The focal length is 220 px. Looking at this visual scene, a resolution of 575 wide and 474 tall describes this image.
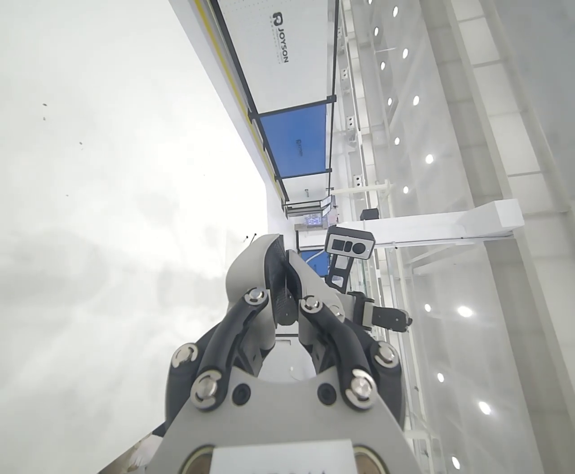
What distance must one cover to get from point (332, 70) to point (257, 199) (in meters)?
2.08

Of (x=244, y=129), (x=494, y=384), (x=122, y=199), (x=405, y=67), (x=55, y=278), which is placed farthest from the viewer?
(x=405, y=67)

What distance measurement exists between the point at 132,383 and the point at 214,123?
0.46 m

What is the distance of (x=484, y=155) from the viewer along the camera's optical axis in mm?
2883

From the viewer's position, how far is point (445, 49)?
3288 mm

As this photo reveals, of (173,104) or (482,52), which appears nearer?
(173,104)

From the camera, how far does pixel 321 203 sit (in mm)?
4246

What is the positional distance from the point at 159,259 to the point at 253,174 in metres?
0.47

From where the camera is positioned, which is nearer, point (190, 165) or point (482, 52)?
point (190, 165)

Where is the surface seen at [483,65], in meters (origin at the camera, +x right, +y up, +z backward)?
(2.774, 2.598, -2.680)

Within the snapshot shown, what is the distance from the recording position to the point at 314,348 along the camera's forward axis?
3.45 inches

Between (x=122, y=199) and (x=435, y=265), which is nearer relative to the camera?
(x=122, y=199)

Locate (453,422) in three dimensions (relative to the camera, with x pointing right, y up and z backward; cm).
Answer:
(286.2, -291.0, -329.6)

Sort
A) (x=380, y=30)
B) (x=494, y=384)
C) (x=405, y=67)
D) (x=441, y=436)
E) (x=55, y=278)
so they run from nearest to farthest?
(x=55, y=278) → (x=494, y=384) → (x=441, y=436) → (x=405, y=67) → (x=380, y=30)

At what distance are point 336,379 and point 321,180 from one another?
3861 millimetres

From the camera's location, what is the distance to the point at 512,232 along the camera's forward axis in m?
2.64

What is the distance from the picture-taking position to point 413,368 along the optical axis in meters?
4.29

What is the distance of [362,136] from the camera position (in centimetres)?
522.8

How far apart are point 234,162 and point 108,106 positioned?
318 mm

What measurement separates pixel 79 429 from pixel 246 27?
8.011 feet

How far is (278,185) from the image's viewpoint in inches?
148.49

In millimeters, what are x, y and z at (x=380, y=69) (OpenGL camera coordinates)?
(2389, 4531, -4984)

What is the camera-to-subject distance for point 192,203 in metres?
0.33
